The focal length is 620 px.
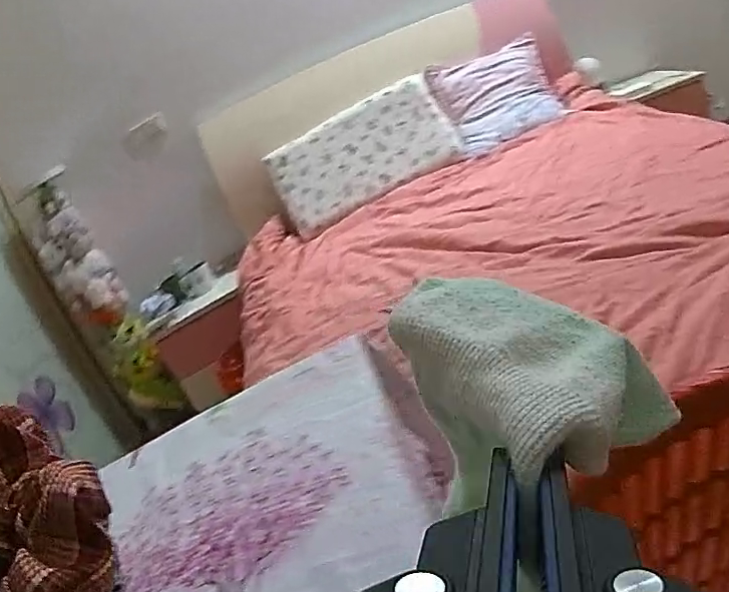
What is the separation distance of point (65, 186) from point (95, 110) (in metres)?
0.329

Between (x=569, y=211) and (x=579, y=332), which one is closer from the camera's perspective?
(x=579, y=332)

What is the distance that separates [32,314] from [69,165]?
60.3 centimetres

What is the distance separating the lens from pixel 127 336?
2360 millimetres

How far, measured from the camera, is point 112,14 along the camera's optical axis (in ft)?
7.201

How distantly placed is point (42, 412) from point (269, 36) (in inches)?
64.36

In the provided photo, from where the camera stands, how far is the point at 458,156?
7.241 feet

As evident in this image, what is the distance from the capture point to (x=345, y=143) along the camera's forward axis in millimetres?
2239

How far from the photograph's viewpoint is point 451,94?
2.291 meters

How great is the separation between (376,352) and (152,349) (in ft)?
6.565

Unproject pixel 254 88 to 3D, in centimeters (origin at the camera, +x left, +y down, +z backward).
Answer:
(47.2, -81.4, -236.6)

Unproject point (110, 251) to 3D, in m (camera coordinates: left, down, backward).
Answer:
(1.087, -0.185, -2.465)

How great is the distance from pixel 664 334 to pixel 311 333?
83.3 centimetres

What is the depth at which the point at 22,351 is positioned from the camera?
81.21 inches

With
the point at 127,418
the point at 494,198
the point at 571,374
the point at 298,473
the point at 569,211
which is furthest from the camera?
the point at 127,418

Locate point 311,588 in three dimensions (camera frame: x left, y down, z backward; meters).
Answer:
(0.039, 0.168, -0.335)

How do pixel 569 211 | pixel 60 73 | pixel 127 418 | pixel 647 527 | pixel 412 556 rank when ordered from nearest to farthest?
1. pixel 412 556
2. pixel 647 527
3. pixel 569 211
4. pixel 60 73
5. pixel 127 418

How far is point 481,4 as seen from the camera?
231.3 cm

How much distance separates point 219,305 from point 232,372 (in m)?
0.244

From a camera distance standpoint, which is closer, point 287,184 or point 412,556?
point 412,556

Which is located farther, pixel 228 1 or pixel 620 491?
pixel 228 1

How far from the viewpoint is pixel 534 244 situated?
1.325m

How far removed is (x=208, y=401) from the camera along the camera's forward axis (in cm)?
231.8
